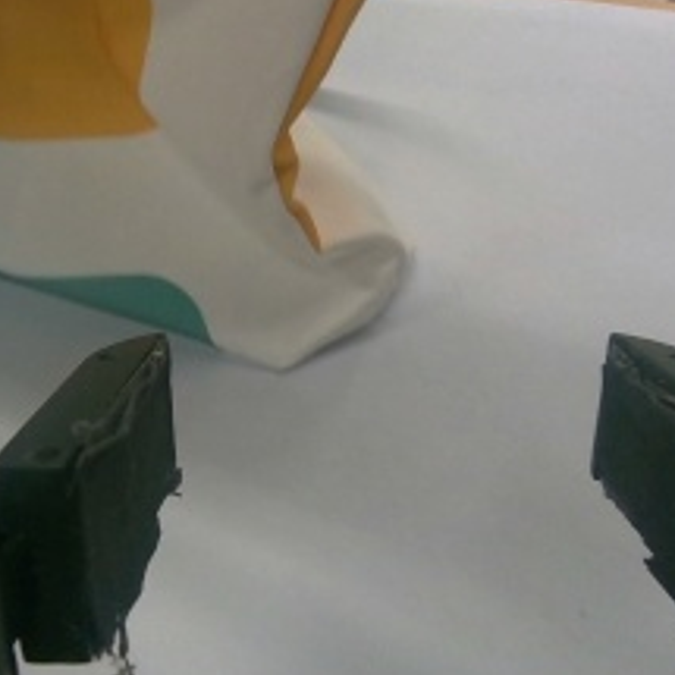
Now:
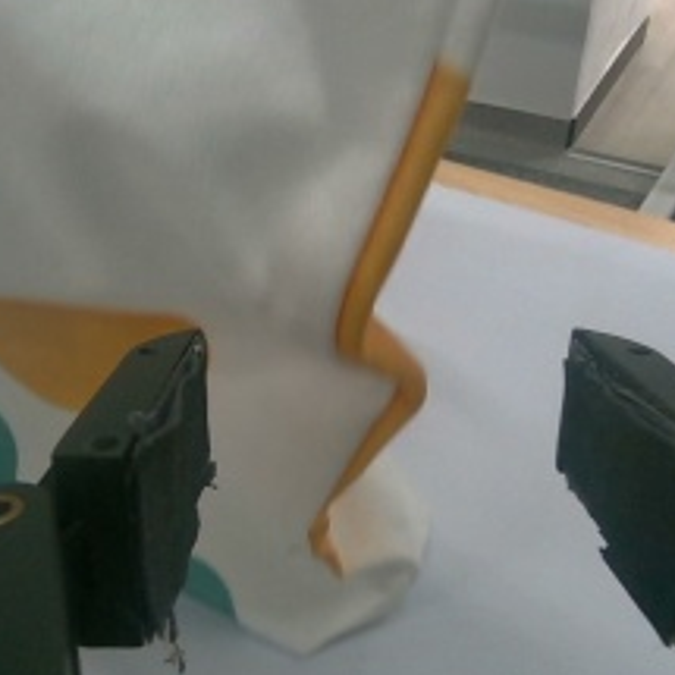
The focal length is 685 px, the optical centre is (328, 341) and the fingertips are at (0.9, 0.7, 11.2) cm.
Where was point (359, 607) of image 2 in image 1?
[343, 310]
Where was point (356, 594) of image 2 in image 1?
[338, 296]
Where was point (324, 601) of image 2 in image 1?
[303, 307]
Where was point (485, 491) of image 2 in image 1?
[473, 219]
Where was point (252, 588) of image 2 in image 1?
[225, 304]
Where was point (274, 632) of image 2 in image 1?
[251, 348]
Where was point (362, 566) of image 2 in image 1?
[342, 241]
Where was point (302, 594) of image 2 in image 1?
[279, 303]
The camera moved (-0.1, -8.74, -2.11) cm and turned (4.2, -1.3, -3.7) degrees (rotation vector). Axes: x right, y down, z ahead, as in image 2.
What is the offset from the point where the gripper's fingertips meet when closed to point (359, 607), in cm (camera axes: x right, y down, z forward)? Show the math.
Same point in image 1: (343, 310)
Lens distortion: small
With the camera's turn undone = (343, 310) rotated by (-4.2, 1.3, 3.7) degrees = (359, 362)
Disparity in y = 362 − 607 = -245 px
Pixels from centre = 362 − 341 = 21 px
Depth = (focal length × move down − pixels from centre × move ahead) ÷ disparity = (685 × (-8.74) − 21 × (-2.11)) ÷ (-245) = (-5986.9 − (-44.31)) ÷ (-245) = -5942.59 ÷ (-245) = 24.3 cm
Right of the camera = (x − centre x) × depth ÷ focal length = (359 − 328) × 24.3 ÷ 685 = 1.1 cm
Down from the camera = (y − centre y) × depth ÷ focal length = (607 − 341) × 24.3 ÷ 685 = 9.4 cm
From the fingertips = (right, down, depth) − fingertips = (1.1, 9.4, 24.3) − (0.9, 0.7, 11.2) = (0.2, 8.7, 13.1) cm
Between the fingers? no
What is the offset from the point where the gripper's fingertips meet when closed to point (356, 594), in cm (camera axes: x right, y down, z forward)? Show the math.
Same point in image 1: (338, 296)
Lens distortion: small
With the camera's turn undone = (338, 296) rotated by (-4.2, 1.3, 3.7) degrees = (355, 347)
Disparity in y = 347 − 594 = -247 px
Pixels from centre = 347 − 341 = 6 px
Depth = (focal length × move down − pixels from centre × move ahead) ÷ disparity = (685 × (-8.74) − 6 × (-2.11)) ÷ (-247) = (-5986.9 − (-12.66)) ÷ (-247) = -5974.24 ÷ (-247) = 24.2 cm
Right of the camera = (x − centre x) × depth ÷ focal length = (356 − 328) × 24.2 ÷ 685 = 1.0 cm
Down from the camera = (y − centre y) × depth ÷ focal length = (594 − 341) × 24.2 ÷ 685 = 8.9 cm
From the fingertips = (right, down, depth) − fingertips = (1.0, 8.9, 24.2) − (0.9, 0.7, 11.2) = (0.1, 8.2, 13.0) cm
Between the fingers? no
